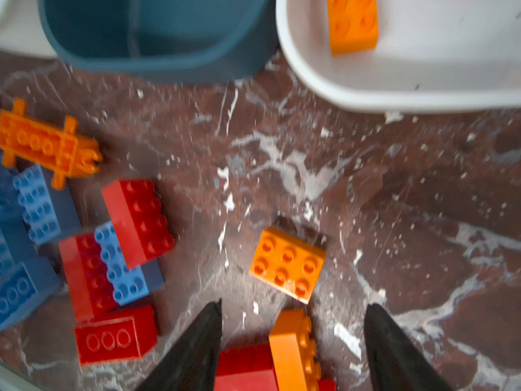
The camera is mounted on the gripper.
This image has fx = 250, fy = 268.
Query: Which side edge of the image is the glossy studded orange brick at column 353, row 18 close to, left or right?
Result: right
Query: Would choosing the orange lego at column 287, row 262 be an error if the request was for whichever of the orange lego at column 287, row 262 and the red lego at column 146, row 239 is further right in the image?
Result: no
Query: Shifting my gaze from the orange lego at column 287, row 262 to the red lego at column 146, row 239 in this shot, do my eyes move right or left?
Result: left
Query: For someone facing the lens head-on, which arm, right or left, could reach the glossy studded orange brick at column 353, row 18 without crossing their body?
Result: left
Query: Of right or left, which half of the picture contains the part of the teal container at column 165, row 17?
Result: left
